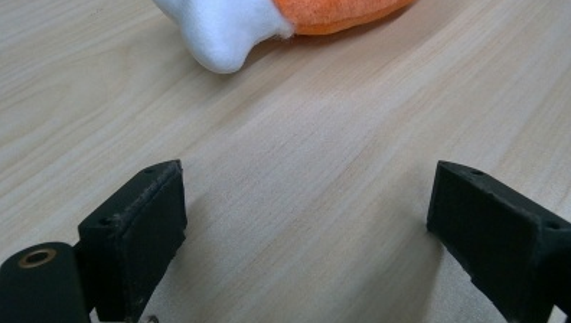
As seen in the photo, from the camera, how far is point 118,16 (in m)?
0.152

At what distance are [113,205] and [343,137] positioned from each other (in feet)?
0.278

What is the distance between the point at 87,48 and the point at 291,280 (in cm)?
13.7

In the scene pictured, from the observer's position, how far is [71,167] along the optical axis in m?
0.115

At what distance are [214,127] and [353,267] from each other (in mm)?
73

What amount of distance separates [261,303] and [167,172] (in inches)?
1.93

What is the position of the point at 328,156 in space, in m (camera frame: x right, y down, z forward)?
(0.016, -0.002, 0.120)

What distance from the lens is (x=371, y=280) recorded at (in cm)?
10.0

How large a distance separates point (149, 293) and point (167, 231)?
0.015m

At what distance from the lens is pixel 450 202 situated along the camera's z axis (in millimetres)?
84

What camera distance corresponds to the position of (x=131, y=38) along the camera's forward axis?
0.146 m

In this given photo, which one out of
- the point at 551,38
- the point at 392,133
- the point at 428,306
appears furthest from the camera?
the point at 551,38

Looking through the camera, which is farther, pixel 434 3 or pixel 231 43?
pixel 434 3

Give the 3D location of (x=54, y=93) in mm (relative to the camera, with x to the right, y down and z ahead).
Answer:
(-99, -29, 130)

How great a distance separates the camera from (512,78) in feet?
0.454

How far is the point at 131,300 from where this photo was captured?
0.212 feet

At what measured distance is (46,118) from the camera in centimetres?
12.4

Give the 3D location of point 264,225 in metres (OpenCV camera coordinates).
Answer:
(-0.007, 0.022, 0.107)

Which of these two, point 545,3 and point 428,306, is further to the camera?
point 545,3

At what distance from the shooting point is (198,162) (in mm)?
117

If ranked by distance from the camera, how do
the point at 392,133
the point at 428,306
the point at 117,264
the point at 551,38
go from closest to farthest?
the point at 117,264 → the point at 428,306 → the point at 392,133 → the point at 551,38

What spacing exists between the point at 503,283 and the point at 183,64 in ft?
0.447

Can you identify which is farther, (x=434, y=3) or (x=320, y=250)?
(x=434, y=3)
